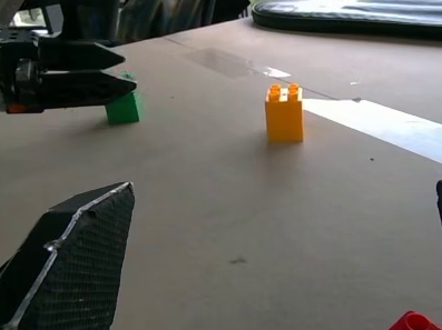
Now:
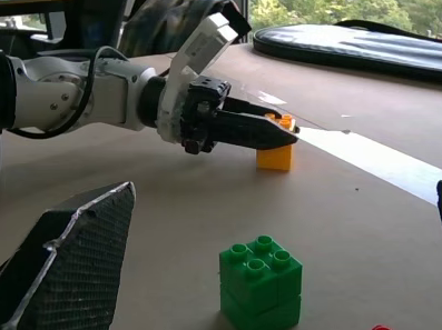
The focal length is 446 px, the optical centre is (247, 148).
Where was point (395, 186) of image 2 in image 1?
[414, 152]
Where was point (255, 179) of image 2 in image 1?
[266, 156]
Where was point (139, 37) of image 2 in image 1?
[137, 22]
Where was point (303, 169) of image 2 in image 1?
[315, 143]
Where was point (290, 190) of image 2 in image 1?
[303, 167]
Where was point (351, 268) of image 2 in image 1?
[373, 245]
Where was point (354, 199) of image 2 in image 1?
[371, 170]
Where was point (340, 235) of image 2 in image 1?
[358, 210]
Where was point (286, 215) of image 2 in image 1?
[300, 193]
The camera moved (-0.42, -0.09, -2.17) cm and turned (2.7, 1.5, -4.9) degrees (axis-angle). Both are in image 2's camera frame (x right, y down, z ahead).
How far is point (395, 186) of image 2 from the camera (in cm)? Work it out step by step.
Same point in image 1: (414, 152)
Lens distortion: small
Corrected for the turn = (414, 152) rotated by (-2.7, -1.5, 4.9) degrees = (399, 187)
Parallax in x = 399 - 395 = 4 px, too small to triangulate
Depth: about 36.5 cm
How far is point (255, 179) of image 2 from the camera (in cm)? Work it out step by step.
Same point in image 1: (266, 156)
Lens distortion: small
Corrected for the turn = (266, 156) rotated by (-2.7, -1.5, 4.9) degrees = (253, 178)
Parallax in x = 253 - 255 = -2 px, too small to triangulate
Depth: about 37.9 cm
